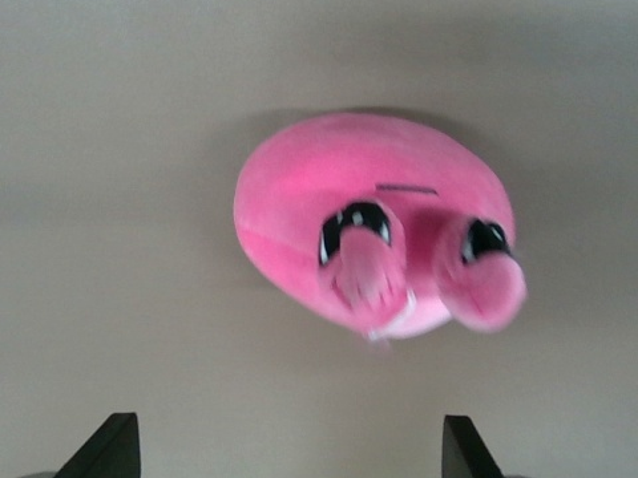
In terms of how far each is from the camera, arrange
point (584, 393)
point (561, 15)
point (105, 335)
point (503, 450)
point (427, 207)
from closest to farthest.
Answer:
point (427, 207)
point (561, 15)
point (105, 335)
point (584, 393)
point (503, 450)

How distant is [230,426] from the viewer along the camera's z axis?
0.529 meters

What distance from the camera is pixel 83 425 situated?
1.730 ft

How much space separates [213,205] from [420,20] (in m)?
0.212

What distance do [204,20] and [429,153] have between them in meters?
0.192

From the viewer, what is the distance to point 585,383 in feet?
1.659

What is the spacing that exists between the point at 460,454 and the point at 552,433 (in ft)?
1.587

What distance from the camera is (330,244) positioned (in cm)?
26.0

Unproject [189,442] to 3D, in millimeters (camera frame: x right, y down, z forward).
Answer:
(-137, 216, 538)

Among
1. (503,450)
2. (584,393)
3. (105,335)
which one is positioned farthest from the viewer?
(503,450)

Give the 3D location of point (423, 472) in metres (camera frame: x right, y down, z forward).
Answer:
(0.115, 0.257, 0.557)

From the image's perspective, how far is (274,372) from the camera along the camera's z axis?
0.499 m

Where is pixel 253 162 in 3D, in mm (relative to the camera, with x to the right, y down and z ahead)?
(-43, -50, 341)

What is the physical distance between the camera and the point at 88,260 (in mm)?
447

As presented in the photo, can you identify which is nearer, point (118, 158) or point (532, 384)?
point (118, 158)

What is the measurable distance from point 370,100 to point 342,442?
35.3 centimetres

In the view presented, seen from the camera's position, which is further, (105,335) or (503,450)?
(503,450)

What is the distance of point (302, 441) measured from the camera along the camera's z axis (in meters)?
0.537

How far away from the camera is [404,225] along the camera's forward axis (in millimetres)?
280

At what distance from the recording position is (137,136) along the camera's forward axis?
40.2 cm

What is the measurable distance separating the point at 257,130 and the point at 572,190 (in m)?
0.261

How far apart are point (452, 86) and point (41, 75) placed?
30.5cm

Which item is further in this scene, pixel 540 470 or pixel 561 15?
pixel 540 470
